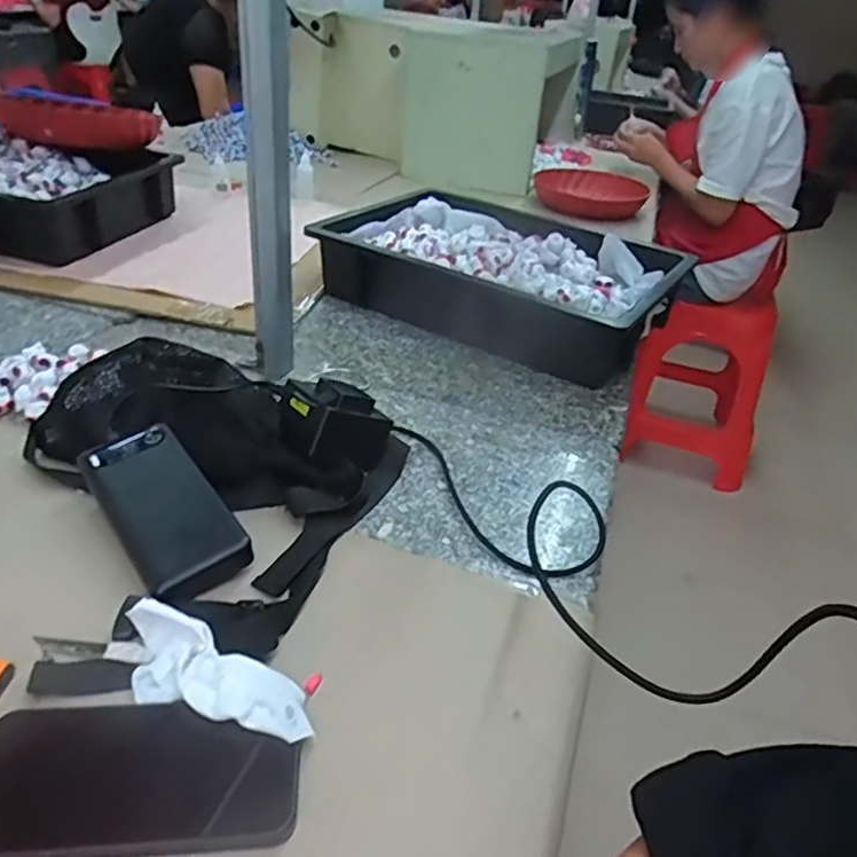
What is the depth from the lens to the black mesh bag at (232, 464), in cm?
53.8
